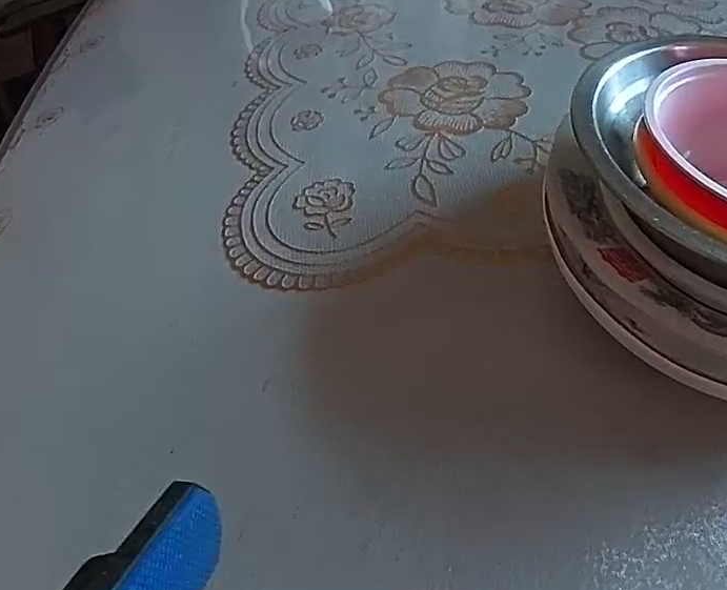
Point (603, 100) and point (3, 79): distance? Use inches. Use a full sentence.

Going straight from point (603, 100) to point (3, 79) covers 90.0in.

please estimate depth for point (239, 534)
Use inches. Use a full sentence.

Measured from the camera, point (239, 534) is 8.9in away.

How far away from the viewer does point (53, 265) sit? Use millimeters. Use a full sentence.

The camera sees point (53, 265) at a depth of 341mm.

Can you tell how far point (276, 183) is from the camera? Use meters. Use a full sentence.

Point (276, 183) has a depth from the camera of 0.352m.

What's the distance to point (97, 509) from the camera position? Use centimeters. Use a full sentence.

Point (97, 509) lies at roughly 24.0cm from the camera.

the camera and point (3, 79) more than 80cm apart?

Yes.

